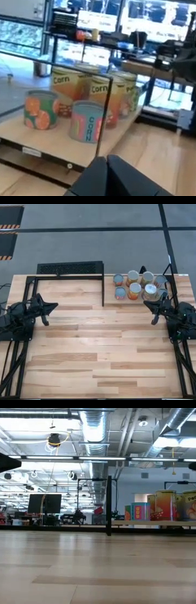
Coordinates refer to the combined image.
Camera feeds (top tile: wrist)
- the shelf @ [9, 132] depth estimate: 44.2 centimetres
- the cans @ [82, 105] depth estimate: 48.6 centimetres
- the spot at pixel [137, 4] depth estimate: 375.4 centimetres
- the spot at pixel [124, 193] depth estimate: 7.7 centimetres
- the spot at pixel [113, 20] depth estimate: 380.2 centimetres
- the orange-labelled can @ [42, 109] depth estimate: 47.2 centimetres
